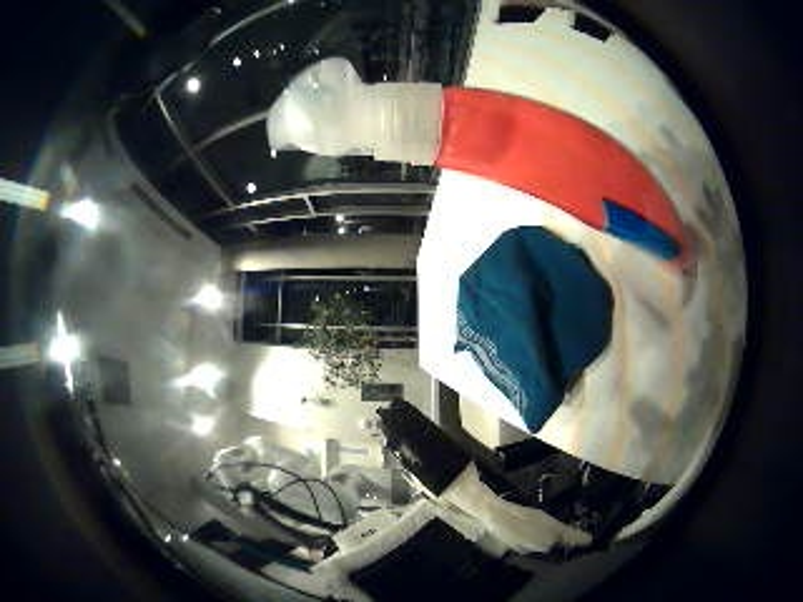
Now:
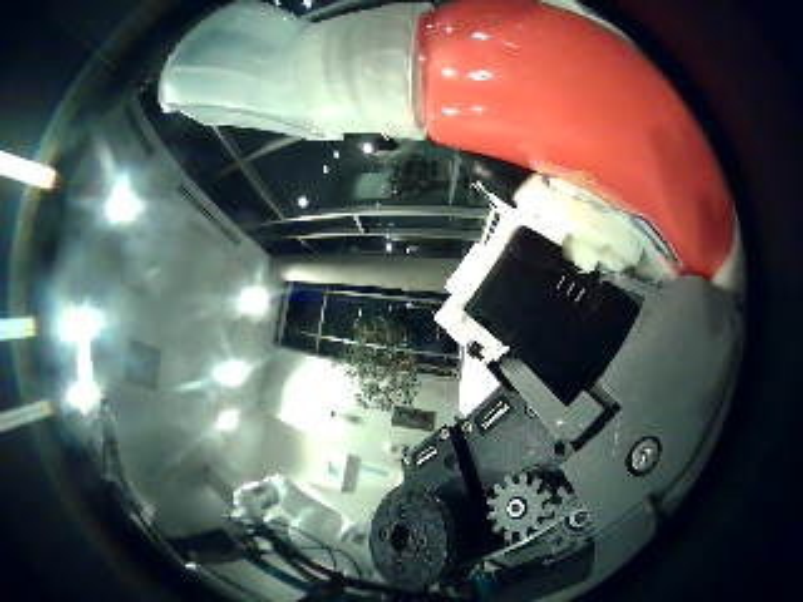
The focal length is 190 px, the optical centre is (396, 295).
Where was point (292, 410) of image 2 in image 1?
[263, 403]
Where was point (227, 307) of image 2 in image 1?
[186, 305]
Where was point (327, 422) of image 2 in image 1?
[299, 409]
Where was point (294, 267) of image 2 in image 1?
[246, 256]
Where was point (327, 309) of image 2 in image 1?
[284, 297]
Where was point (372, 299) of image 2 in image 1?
[328, 282]
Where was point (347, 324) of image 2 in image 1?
[306, 310]
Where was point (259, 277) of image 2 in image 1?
[213, 270]
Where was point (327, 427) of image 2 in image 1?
[300, 414]
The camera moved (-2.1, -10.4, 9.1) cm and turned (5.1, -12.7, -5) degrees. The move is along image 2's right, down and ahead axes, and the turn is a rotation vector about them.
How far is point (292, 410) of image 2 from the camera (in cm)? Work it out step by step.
Match in image 1: (263, 403)
Lens distortion: too large to triangulate
Estimated depth ~ 314.8 cm
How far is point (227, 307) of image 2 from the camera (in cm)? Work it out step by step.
Match in image 1: (186, 305)
Lens distortion: too large to triangulate
Estimated depth ~ 263.4 cm
